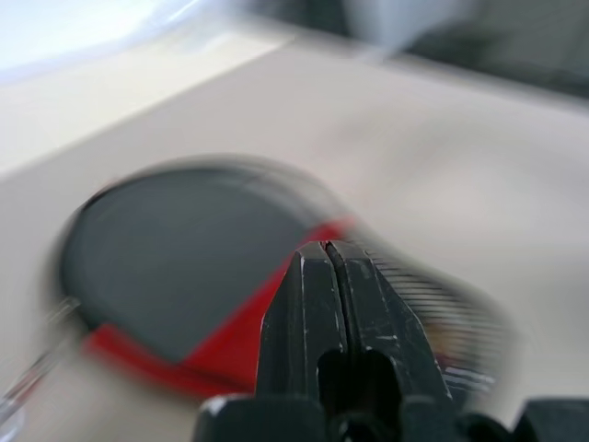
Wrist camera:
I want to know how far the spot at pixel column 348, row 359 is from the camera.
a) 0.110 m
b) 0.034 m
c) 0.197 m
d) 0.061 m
d) 0.061 m

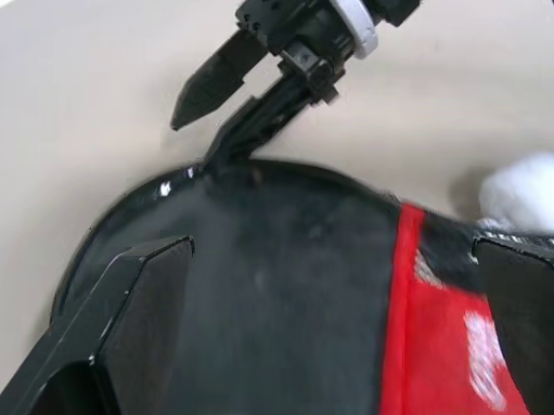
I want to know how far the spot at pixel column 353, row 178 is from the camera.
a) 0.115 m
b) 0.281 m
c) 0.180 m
b) 0.281 m

